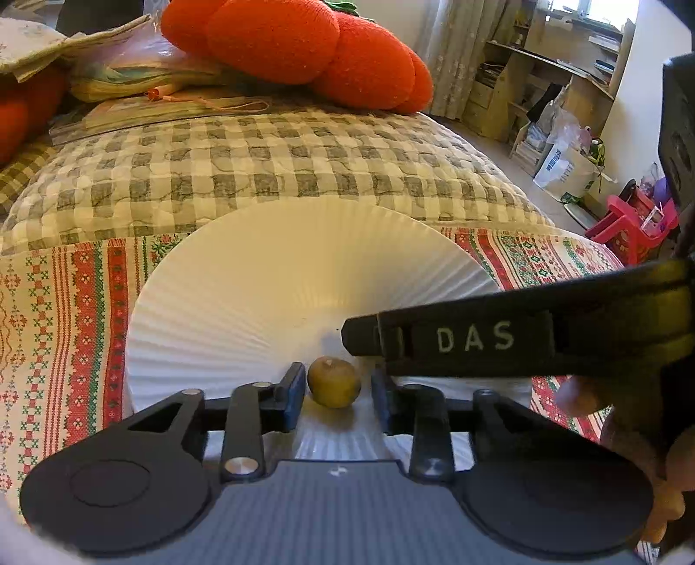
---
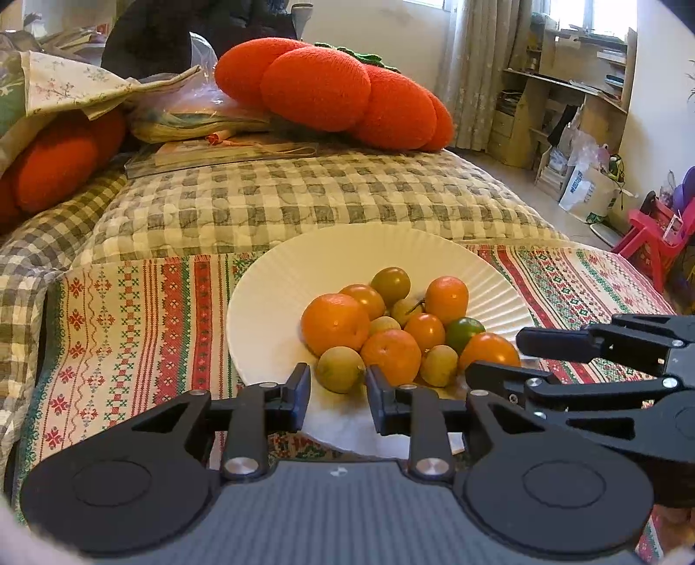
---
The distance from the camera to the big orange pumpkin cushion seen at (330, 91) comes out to 31 cm.
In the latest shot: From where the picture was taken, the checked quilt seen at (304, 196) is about 29 cm away.
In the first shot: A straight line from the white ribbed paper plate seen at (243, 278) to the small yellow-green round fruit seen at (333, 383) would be 8 cm long.
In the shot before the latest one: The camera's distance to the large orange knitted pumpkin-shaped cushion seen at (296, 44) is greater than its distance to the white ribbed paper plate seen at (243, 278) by 4 cm.
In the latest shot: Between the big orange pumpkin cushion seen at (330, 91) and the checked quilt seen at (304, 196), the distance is 14 cm.
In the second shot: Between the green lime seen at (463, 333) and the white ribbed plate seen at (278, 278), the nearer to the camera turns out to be the green lime.
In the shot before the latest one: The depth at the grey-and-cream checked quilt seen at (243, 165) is 21 cm.
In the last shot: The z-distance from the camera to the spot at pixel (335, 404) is 17 cm.
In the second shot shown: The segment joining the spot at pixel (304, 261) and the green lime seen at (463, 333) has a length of 13 cm.
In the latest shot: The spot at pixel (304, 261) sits 26 cm from the camera.
